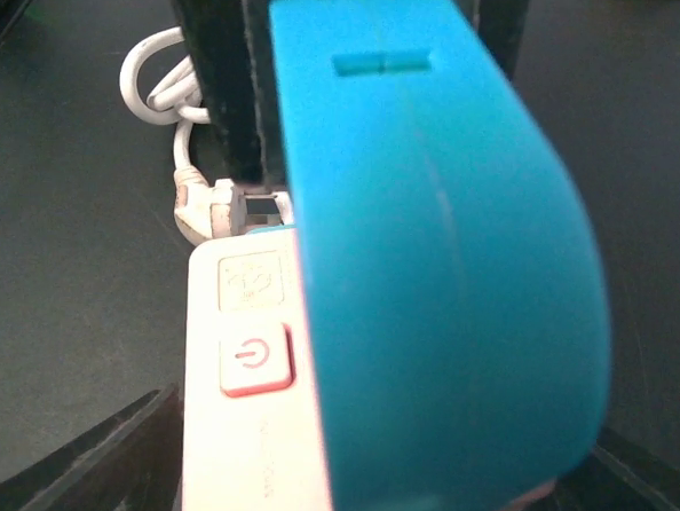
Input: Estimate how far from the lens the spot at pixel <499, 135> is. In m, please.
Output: About 0.029 m.
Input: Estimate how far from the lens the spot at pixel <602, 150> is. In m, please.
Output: About 0.257 m.
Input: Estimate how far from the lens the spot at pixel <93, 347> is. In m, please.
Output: About 0.172 m.
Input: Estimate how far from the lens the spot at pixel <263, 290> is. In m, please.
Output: About 0.088 m.
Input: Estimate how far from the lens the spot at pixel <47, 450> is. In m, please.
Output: About 0.150 m.
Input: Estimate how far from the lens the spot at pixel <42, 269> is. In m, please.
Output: About 0.191 m.
